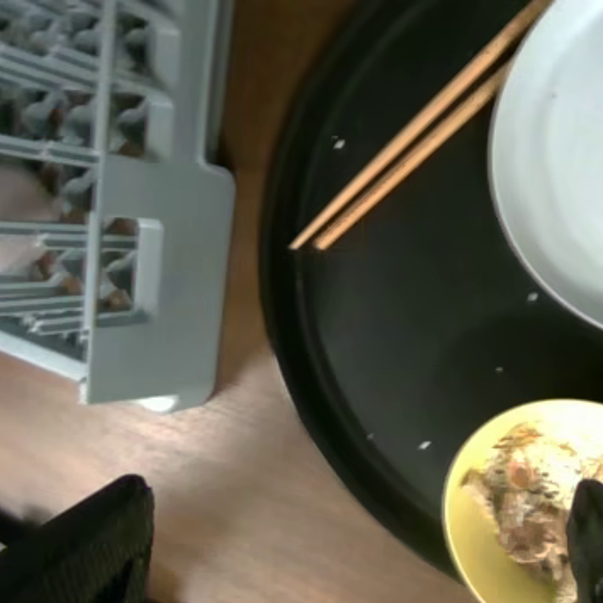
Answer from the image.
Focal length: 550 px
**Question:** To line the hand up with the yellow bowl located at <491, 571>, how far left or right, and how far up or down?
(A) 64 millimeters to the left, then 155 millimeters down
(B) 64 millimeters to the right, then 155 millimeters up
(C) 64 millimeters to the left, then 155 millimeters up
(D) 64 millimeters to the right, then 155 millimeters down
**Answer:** D

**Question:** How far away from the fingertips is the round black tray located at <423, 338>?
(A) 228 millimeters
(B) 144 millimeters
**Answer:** A

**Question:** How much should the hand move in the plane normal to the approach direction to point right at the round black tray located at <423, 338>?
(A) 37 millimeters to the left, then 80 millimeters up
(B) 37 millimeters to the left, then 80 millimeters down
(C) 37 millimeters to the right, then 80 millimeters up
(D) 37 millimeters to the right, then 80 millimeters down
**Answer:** D

